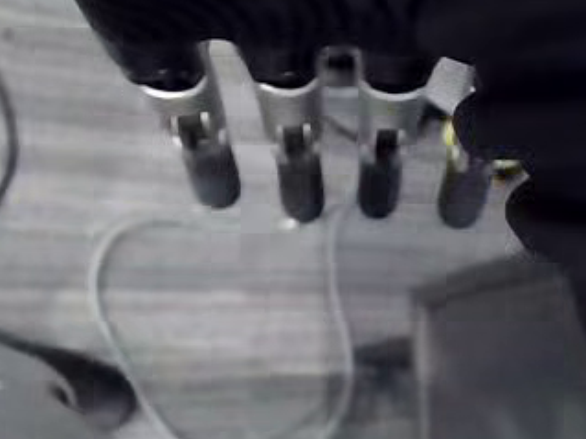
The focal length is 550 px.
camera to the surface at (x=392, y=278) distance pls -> approximately 26.6 inches
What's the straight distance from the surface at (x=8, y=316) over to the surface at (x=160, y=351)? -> approximately 5.9 inches
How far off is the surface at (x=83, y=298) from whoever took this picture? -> approximately 23.5 inches
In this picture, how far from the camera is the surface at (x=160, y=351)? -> approximately 23.5 inches
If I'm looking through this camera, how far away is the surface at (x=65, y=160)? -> approximately 24.6 inches
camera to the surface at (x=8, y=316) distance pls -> approximately 22.7 inches
